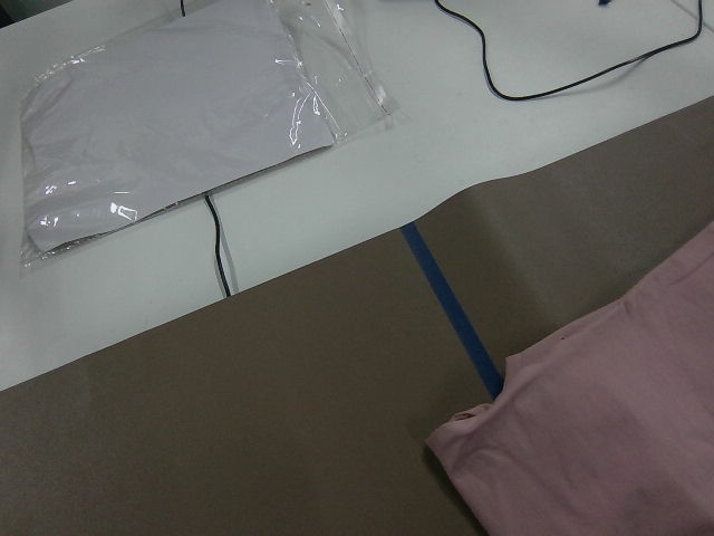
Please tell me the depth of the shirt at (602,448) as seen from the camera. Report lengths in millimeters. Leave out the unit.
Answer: 266
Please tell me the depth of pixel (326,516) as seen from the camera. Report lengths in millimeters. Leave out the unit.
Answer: 271
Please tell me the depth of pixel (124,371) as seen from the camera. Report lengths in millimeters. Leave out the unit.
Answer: 334
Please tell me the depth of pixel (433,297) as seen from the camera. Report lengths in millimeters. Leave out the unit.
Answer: 324
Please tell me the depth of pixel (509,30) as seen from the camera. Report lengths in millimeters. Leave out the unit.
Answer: 595
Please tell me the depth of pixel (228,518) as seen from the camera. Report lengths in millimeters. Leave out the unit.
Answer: 279
